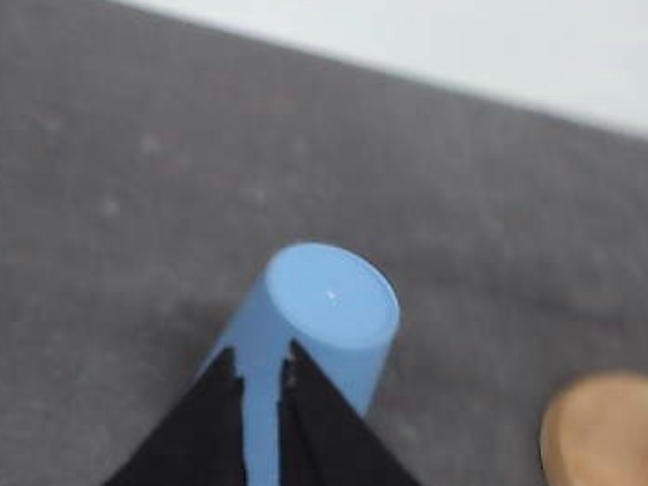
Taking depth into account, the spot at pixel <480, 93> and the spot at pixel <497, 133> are sixty-eight millimetres apart.
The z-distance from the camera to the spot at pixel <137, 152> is five hundred forty-nine millimetres.
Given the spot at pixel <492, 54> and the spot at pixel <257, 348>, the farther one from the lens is the spot at pixel <492, 54>.
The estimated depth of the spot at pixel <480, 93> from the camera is seven hundred eighty-seven millimetres.
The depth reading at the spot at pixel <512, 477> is four hundred fifty-nine millimetres.
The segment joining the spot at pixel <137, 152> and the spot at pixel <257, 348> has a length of two hundred fifty-one millimetres.
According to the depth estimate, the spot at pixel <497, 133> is seven hundred thirty-seven millimetres from the camera.
